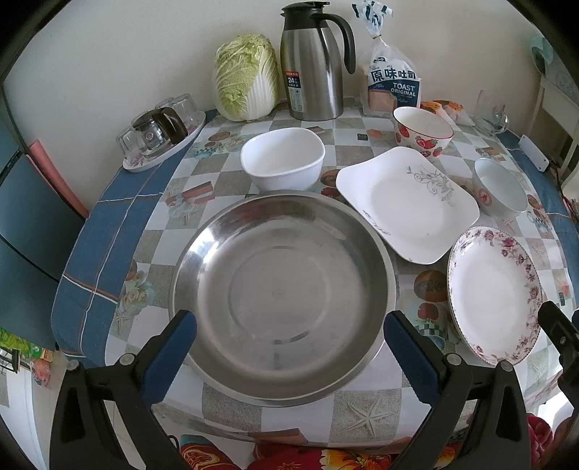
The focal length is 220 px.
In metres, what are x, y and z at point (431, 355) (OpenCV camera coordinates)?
(0.053, 0.040, 0.063)

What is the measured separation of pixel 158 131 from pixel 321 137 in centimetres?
38.6

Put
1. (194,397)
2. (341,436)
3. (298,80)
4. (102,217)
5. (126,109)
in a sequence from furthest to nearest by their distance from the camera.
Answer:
(126,109), (102,217), (298,80), (194,397), (341,436)

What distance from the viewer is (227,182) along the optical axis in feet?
1.150

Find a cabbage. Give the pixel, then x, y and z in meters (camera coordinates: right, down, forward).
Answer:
(248, 87), at (-0.081, -0.327, 0.359)

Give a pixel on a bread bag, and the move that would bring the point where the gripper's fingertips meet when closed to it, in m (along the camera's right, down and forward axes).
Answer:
[393, 85], offset (0.214, -0.367, 0.194)

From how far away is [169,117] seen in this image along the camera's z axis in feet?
1.275

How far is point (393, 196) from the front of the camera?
279 mm

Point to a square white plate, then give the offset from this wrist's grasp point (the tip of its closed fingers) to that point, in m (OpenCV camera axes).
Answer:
(407, 203), offset (0.164, -0.097, 0.139)

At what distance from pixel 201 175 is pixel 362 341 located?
370mm

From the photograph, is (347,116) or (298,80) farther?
(347,116)

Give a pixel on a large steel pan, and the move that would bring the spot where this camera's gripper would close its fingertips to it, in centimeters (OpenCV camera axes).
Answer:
(282, 293), offset (-0.6, 1.4, 10.8)

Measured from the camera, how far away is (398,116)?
31.2 centimetres

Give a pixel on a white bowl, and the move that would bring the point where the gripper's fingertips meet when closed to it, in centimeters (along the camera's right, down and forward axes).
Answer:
(282,159), offset (-0.9, -17.7, 20.5)

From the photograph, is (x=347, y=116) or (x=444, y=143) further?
(x=347, y=116)

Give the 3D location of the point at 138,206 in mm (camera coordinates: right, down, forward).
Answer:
(-300, -83, 367)

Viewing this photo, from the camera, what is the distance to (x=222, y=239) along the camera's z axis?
27.4 centimetres

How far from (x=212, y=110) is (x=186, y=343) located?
686mm

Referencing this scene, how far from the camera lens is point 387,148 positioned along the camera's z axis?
13.50 inches

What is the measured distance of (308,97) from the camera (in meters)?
0.379

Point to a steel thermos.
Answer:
(311, 62)

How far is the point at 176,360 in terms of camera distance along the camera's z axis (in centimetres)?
7.8

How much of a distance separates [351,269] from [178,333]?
0.647 feet
